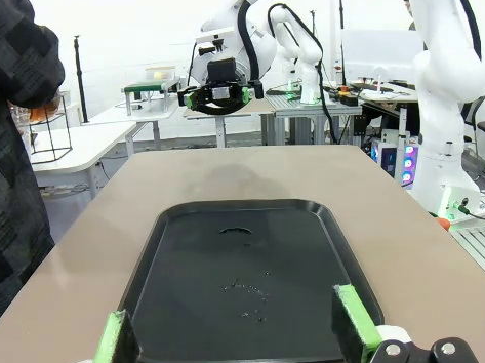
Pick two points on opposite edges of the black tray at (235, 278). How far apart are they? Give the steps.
Physical size ≈ 26.6 cm
Opposite edges: (128, 287), (365, 279)
Size in the image = √((365 − 128)² + (287 − 279)²) = 237 px
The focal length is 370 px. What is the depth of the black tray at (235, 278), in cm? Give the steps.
Distance from the camera = focal length × physical size / size in the image = 370 × 26.6 / 237 = 41.5 cm
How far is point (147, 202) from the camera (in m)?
0.649
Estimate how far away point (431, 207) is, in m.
0.767
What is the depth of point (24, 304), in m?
0.394
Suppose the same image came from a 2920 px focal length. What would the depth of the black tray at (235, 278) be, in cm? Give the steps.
Distance from the camera = focal length × physical size / size in the image = 2920 × 26.6 / 237 = 327.7 cm
